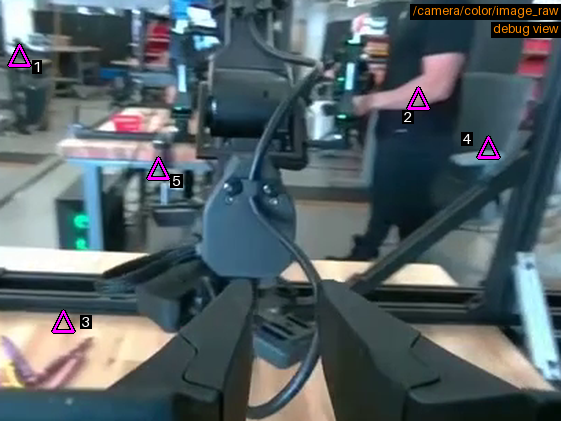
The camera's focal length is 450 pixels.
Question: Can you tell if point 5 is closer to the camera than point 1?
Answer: Yep

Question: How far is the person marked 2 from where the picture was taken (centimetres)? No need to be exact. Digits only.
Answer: 152

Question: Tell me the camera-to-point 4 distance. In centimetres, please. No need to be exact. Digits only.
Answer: 221

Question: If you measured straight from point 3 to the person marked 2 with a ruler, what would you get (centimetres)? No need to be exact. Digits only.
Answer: 132

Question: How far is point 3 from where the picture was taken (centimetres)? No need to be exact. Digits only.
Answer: 54

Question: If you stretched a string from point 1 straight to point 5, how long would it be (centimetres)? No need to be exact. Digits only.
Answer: 457

